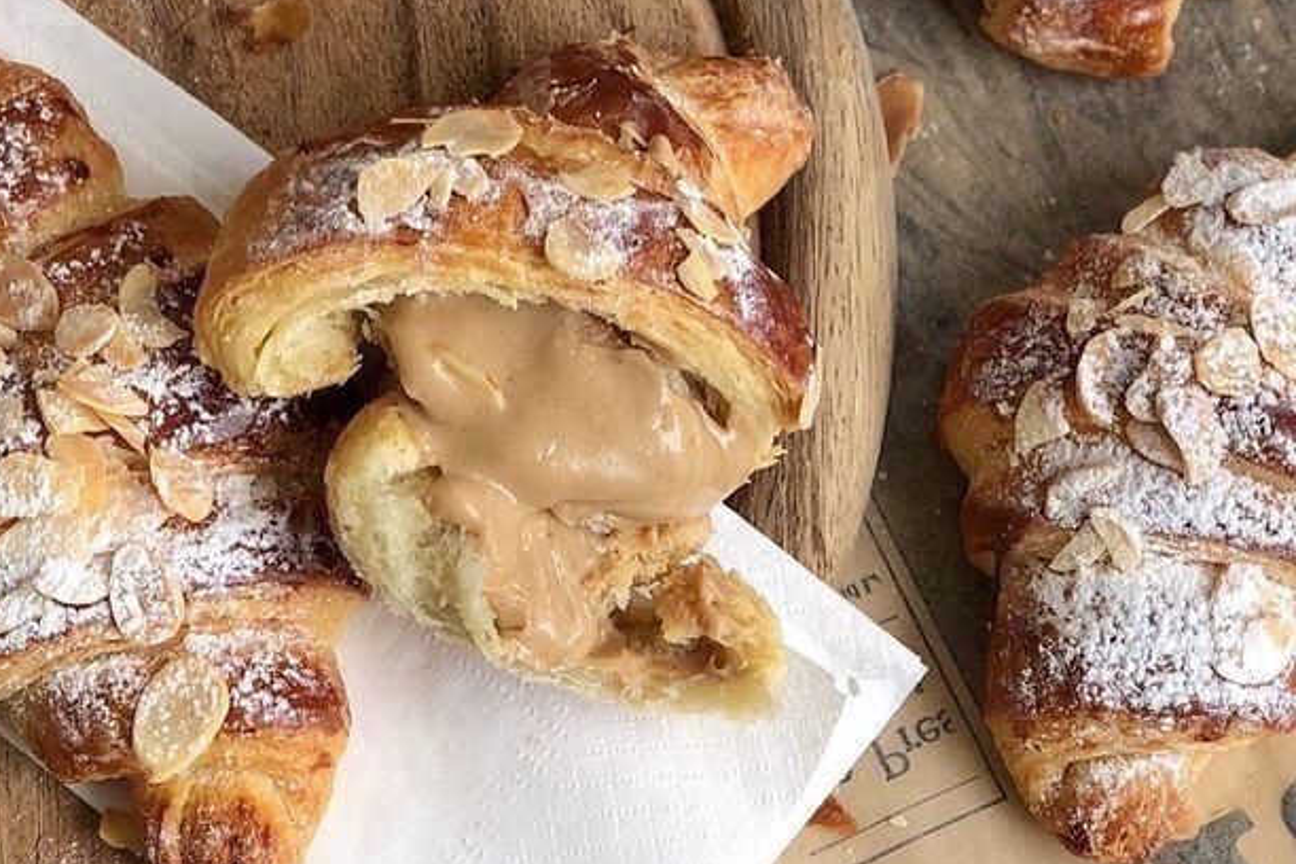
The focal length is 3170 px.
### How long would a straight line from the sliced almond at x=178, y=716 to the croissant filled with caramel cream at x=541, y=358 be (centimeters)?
6.9

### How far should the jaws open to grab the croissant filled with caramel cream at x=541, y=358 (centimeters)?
8.1

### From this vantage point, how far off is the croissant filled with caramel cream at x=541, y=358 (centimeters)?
41.7

